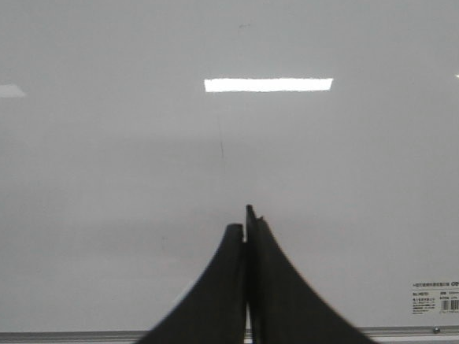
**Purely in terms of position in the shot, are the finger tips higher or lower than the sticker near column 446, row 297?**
In the shot, the finger tips appear higher than the sticker near column 446, row 297.

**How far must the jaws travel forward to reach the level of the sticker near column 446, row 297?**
The sticker near column 446, row 297 is 0.175 m ahead.

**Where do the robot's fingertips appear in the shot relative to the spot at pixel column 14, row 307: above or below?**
The robot's fingertips appear above the spot at pixel column 14, row 307 in the shot.

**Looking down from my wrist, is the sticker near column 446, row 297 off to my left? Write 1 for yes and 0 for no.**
0

